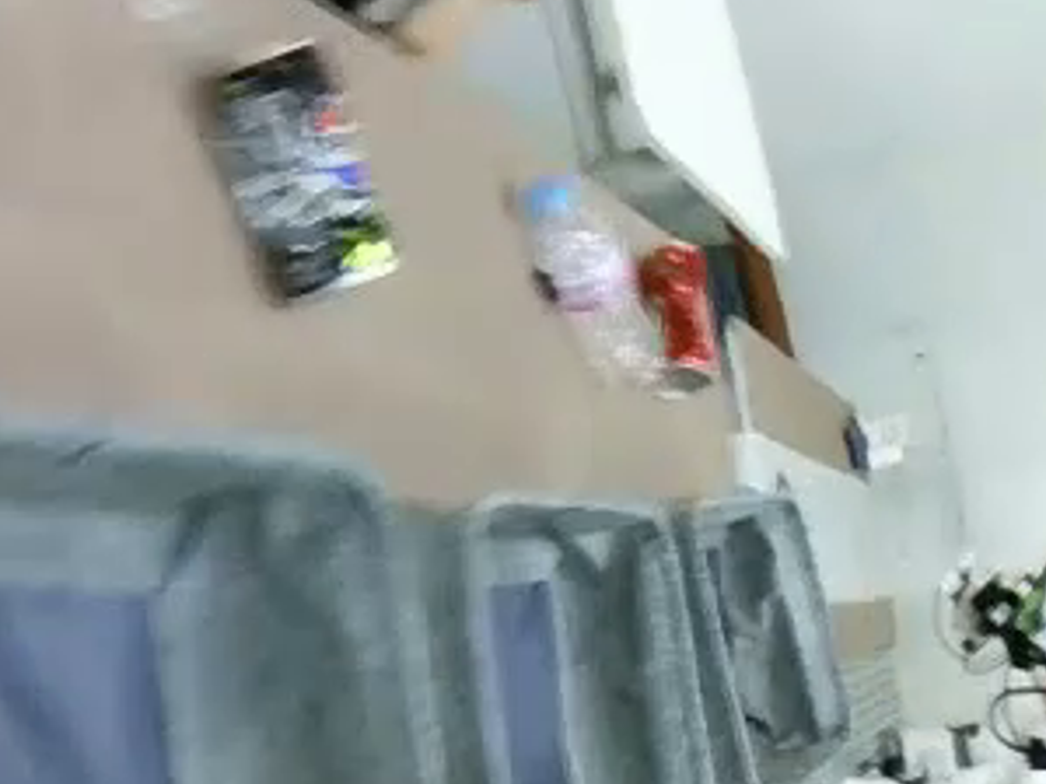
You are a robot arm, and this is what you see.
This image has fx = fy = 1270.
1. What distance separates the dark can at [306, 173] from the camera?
Close to 21 in.
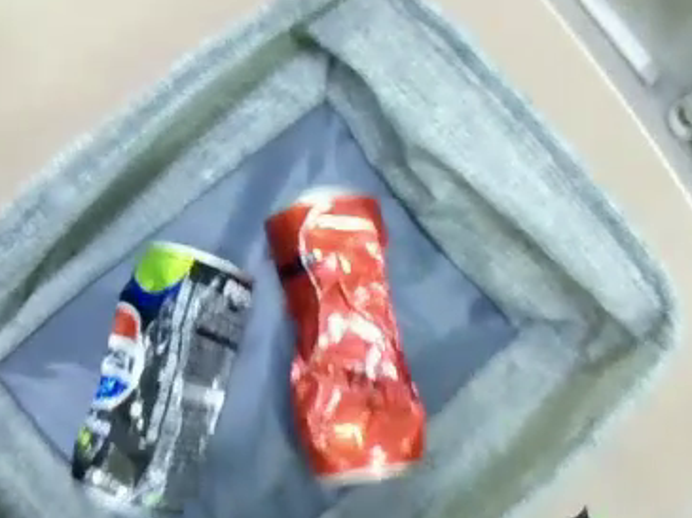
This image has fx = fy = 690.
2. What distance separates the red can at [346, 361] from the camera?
Close to 11 in.
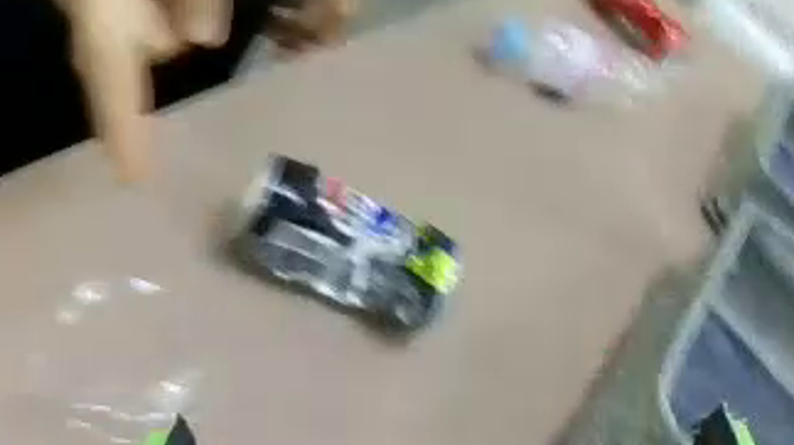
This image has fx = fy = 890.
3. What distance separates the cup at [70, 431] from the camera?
Close to 13 in.
